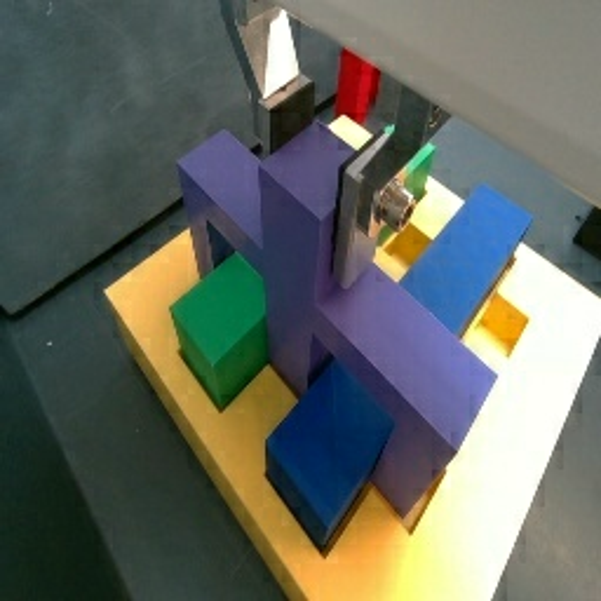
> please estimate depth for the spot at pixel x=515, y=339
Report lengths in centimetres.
24.3 cm
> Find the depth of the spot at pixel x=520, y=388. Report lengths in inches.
8.1 in
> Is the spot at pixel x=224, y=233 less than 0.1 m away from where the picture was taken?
no
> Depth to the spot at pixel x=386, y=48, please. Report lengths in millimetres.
71 mm
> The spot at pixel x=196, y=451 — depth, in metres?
0.223 m
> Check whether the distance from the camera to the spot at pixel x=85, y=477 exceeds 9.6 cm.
yes
